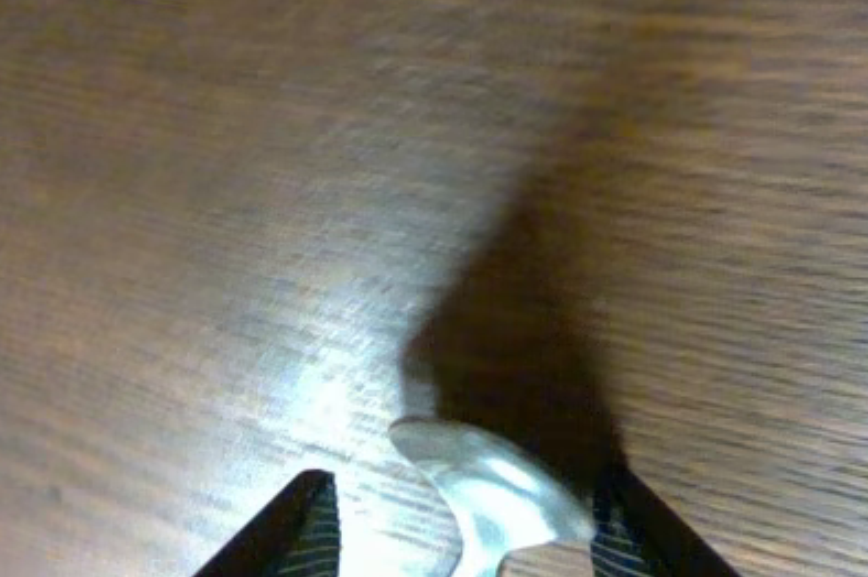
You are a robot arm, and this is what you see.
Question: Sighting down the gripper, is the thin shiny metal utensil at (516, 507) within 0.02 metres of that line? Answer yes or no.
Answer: Yes

